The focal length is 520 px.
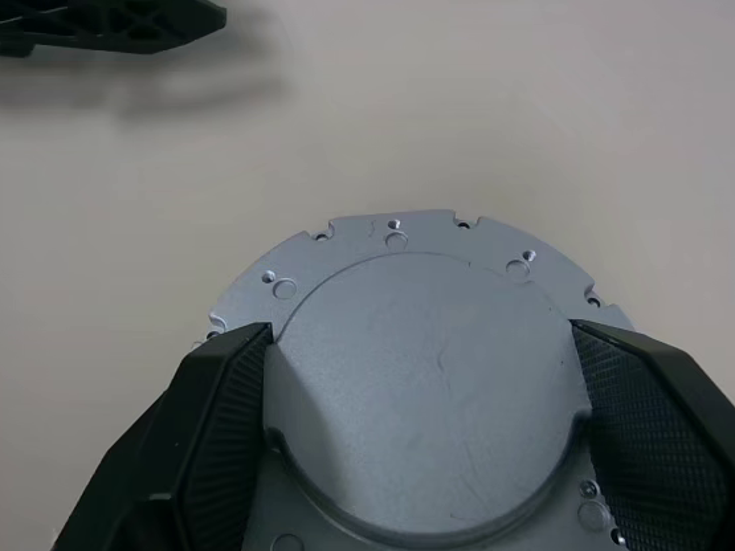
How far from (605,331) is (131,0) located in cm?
18.4

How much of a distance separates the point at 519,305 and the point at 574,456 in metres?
0.028

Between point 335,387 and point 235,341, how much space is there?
19 mm

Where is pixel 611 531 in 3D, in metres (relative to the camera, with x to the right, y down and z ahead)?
(0.038, 0.040, 0.081)

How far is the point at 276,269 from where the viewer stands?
0.106 m

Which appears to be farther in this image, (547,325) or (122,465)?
(547,325)

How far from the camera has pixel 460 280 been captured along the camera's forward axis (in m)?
0.103

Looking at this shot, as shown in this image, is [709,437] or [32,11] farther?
[32,11]

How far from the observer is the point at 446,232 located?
111 millimetres

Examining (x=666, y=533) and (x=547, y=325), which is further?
(x=547, y=325)

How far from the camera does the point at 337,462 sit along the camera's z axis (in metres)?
0.084

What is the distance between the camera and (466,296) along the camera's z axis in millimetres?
101

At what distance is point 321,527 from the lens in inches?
3.17

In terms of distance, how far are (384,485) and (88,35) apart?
191mm

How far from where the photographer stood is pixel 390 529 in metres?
0.078

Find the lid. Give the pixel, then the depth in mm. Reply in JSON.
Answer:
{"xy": [425, 401], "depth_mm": 89}

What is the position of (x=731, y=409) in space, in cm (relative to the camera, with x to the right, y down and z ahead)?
(4.5, 1.7, 6.5)

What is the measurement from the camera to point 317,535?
80 mm
